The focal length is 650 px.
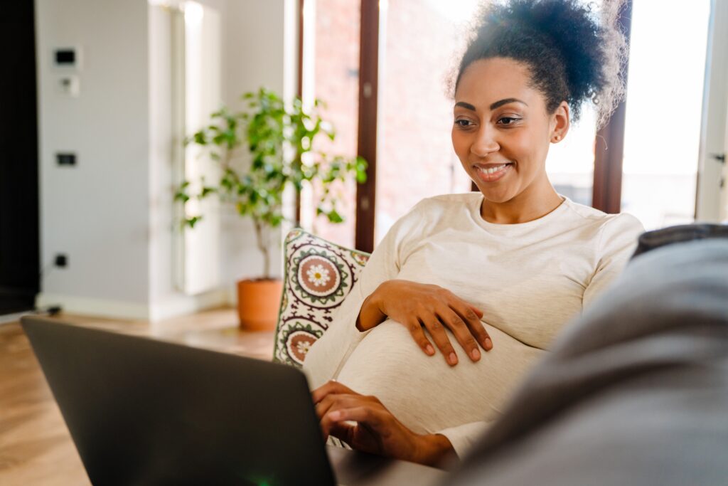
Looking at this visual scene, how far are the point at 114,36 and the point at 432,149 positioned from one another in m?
2.18

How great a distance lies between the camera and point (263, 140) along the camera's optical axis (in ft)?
13.1

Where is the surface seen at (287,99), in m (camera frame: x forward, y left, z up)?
(4.50, 0.53, 0.99)

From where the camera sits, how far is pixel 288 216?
182 inches

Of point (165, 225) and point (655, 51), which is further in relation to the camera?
point (165, 225)

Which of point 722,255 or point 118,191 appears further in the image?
point 118,191

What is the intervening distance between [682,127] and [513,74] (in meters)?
2.88

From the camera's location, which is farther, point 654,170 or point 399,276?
point 654,170

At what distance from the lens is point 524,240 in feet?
3.51

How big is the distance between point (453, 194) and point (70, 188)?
12.4ft

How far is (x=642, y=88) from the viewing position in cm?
362

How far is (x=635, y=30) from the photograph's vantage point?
358cm

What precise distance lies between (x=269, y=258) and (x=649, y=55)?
261 cm

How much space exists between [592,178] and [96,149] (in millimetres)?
3143

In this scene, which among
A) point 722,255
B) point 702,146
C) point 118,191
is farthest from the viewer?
point 118,191

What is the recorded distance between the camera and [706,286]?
0.32 m

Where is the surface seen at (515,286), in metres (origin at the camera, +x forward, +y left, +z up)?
(1.01, -0.23, -0.07)

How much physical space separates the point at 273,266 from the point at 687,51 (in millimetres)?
2895

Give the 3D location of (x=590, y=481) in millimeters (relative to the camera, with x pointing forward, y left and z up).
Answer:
(226, -78, -83)

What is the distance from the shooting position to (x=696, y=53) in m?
3.50

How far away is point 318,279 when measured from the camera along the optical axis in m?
1.34

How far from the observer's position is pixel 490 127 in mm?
1105

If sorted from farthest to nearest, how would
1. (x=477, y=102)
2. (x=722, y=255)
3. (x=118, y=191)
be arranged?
(x=118, y=191)
(x=477, y=102)
(x=722, y=255)
